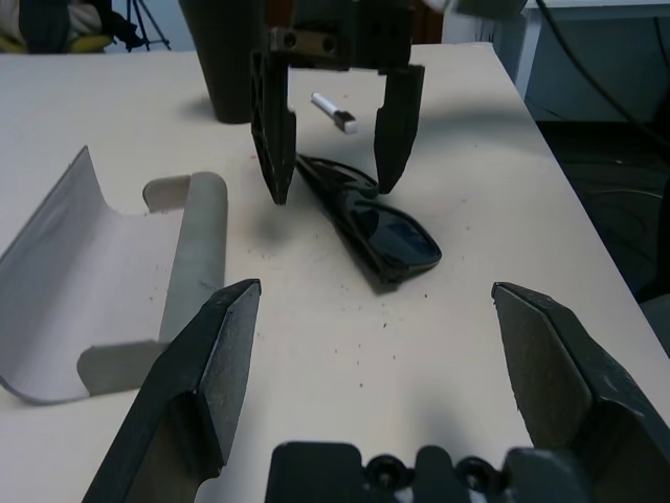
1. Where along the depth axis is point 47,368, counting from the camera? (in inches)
Approximately 7.0 in.
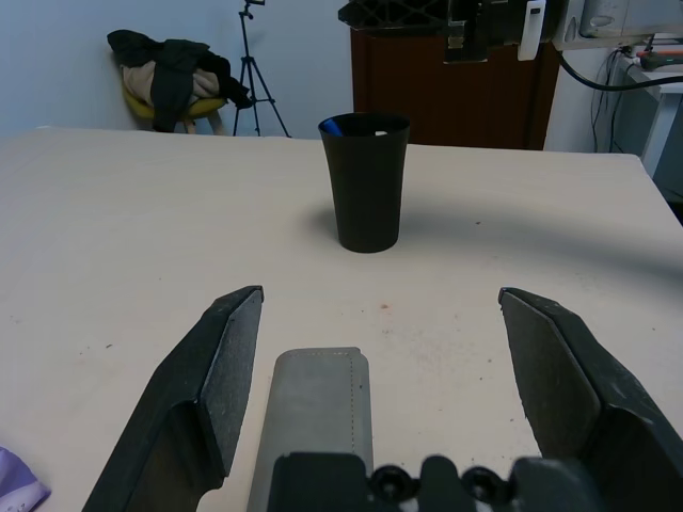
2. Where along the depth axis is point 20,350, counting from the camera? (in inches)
Approximately 12.5 in.
